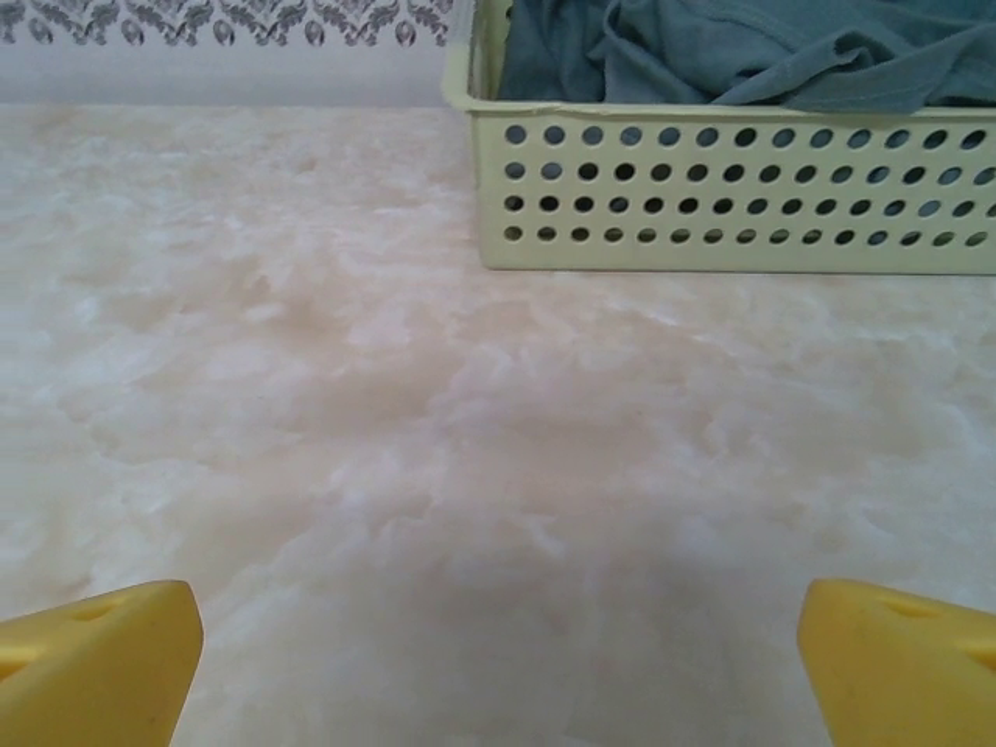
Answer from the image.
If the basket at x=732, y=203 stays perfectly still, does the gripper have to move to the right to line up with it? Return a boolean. True
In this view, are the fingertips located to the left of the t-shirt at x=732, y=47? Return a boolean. True
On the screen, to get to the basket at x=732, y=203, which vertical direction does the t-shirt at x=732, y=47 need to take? down
